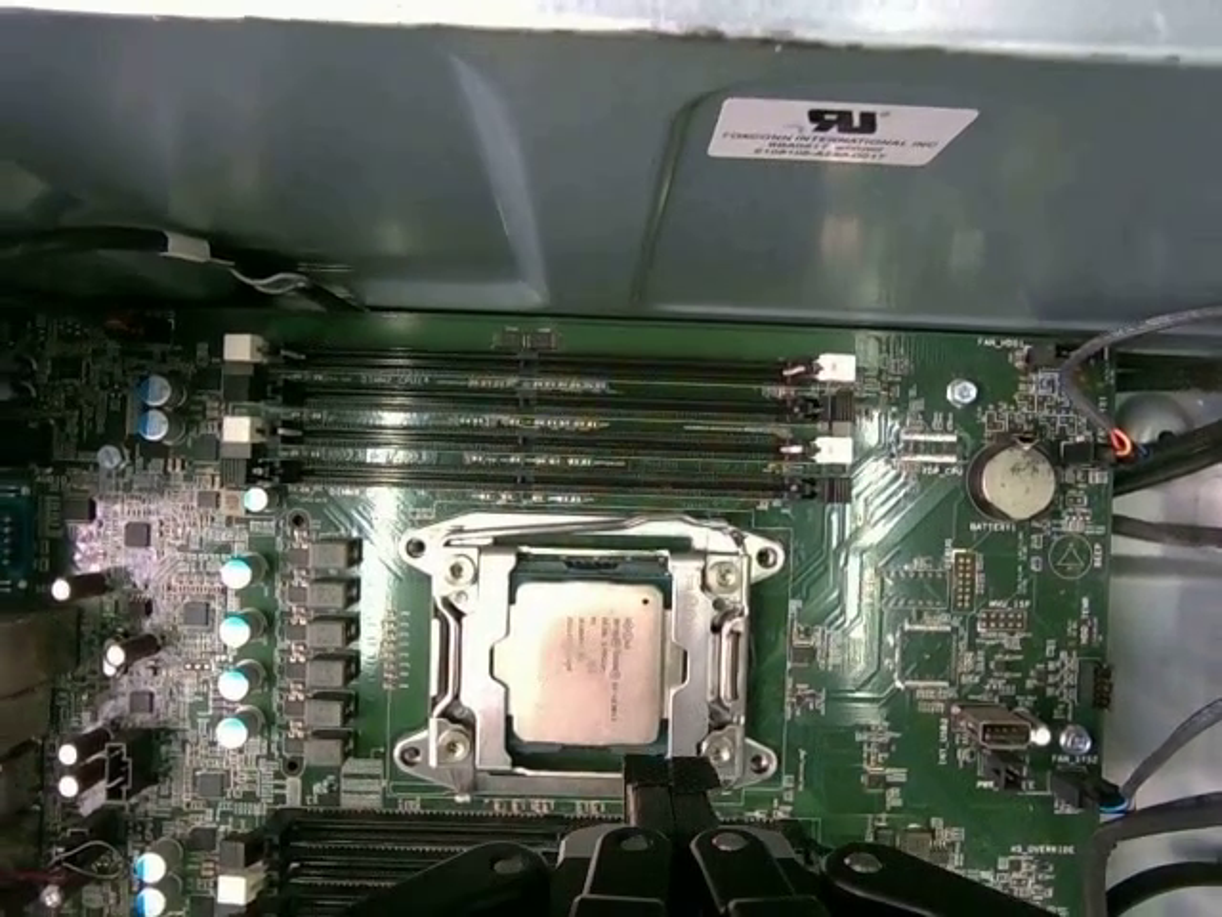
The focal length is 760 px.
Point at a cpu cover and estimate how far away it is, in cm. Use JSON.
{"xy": [592, 558], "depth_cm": 20.1}
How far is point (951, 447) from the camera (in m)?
0.206
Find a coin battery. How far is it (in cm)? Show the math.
Pixel: (1007, 478)
Edge pixels: (982, 511), (1046, 448)
Span in pixels = √((1046 - 982)² + (511 - 448)²) = 90 px
Physical span ≈ 2.4 cm
Depth = focal length · physical span / span in pixels = 760 · 2.4 / 90 = 20.3 cm
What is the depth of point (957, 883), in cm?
9.6
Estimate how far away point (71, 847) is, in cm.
19.5
